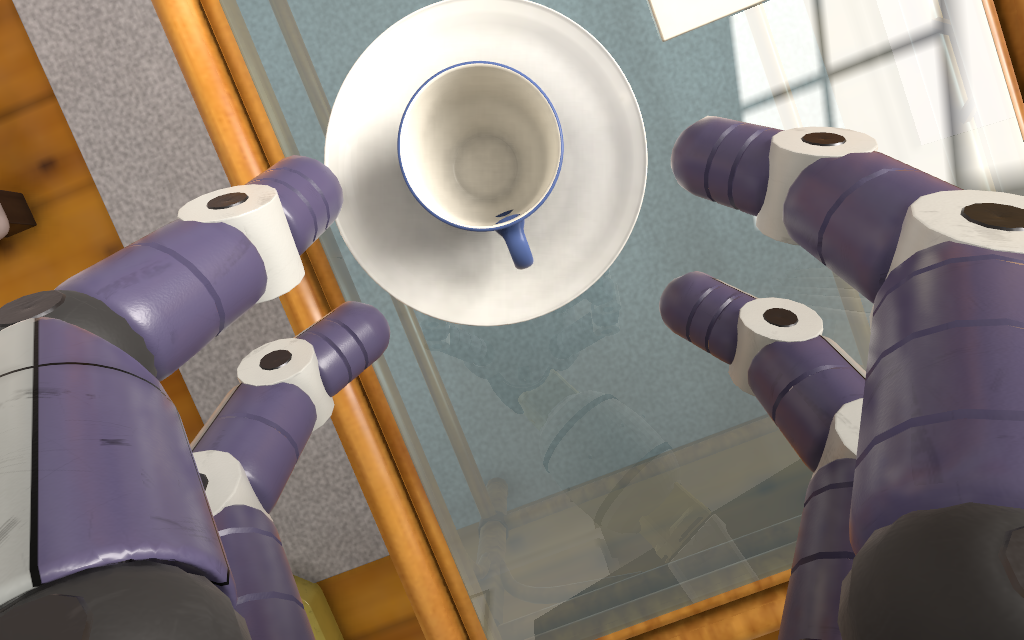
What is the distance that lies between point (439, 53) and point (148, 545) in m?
0.333

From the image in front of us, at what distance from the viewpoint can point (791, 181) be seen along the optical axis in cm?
14.4

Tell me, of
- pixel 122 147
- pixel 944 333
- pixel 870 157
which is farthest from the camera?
pixel 122 147

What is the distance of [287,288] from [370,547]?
2.516 feet

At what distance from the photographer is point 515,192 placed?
335 mm

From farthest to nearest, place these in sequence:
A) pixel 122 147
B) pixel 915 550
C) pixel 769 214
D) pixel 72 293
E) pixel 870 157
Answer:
pixel 122 147 → pixel 769 214 → pixel 870 157 → pixel 72 293 → pixel 915 550

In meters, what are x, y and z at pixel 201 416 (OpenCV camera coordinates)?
(-0.461, 0.143, 0.800)

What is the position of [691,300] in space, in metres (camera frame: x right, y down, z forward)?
(0.066, -0.007, 0.199)

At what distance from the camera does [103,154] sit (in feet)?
2.512

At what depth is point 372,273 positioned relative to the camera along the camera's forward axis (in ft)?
1.110

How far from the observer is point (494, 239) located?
349 mm

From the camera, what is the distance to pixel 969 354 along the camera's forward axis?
0.072 metres

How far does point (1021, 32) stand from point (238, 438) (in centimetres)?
49.5

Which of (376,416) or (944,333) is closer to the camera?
(944,333)

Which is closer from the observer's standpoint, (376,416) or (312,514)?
(376,416)

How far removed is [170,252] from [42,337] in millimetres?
37

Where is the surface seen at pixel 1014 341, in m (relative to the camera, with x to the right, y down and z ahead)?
(0.066, 0.003, 0.071)

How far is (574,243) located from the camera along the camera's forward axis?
345mm

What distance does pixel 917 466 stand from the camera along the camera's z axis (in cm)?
6.2

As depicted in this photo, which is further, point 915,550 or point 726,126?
point 726,126

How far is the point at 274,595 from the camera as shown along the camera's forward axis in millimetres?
120

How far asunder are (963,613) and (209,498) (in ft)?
0.486
